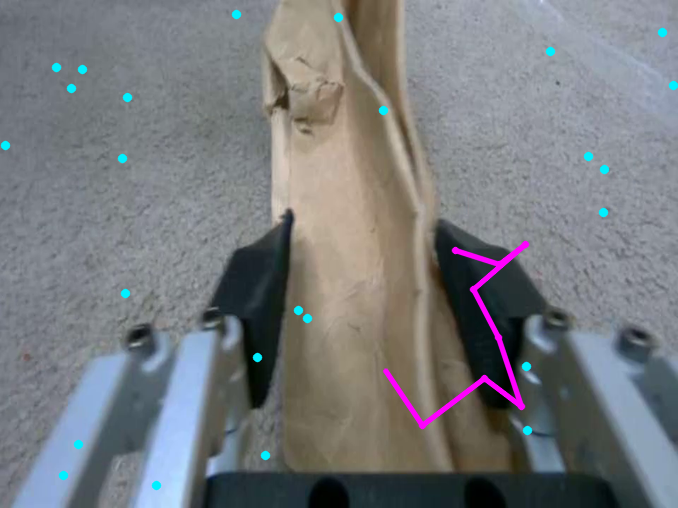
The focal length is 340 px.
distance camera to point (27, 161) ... 18.7 centimetres
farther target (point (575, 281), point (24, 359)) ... point (575, 281)
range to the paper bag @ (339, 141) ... 16.3 centimetres
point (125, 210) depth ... 17.4 centimetres
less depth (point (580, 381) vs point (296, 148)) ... point (580, 381)
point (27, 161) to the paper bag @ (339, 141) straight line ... 17.2 centimetres
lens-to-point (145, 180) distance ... 18.3 centimetres
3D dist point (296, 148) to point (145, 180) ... 8.6 centimetres
